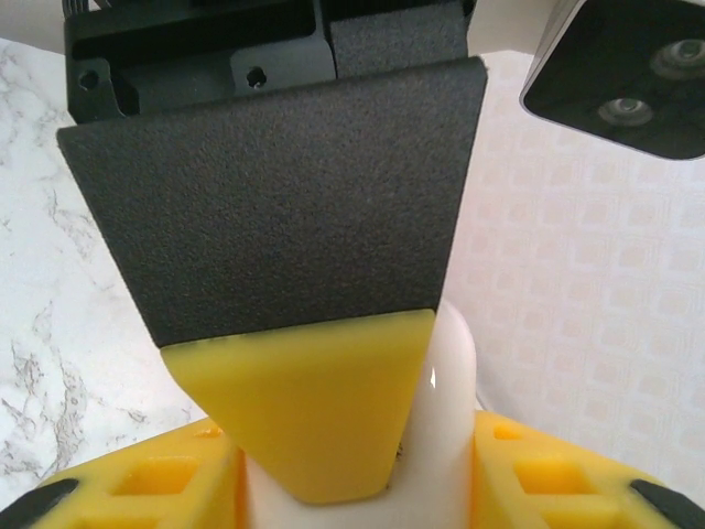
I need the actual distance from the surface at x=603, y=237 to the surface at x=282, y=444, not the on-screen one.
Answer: 55 centimeters
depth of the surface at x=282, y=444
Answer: 6 centimeters
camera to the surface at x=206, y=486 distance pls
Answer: 6 centimeters
